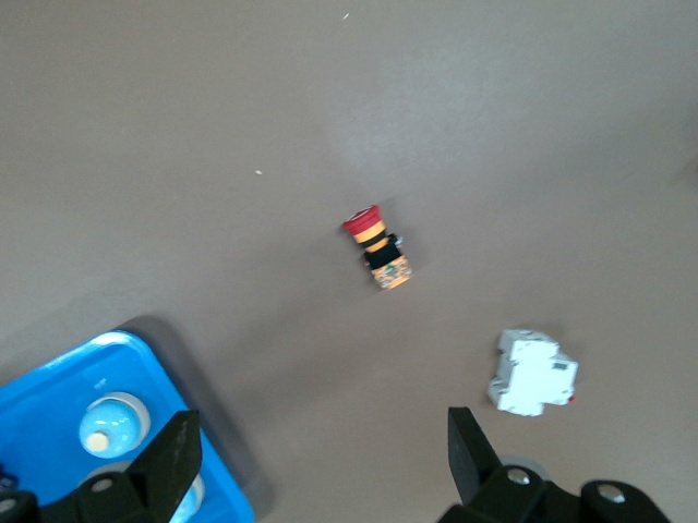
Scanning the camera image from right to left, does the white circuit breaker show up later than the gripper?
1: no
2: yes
1
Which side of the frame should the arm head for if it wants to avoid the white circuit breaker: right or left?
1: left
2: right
1
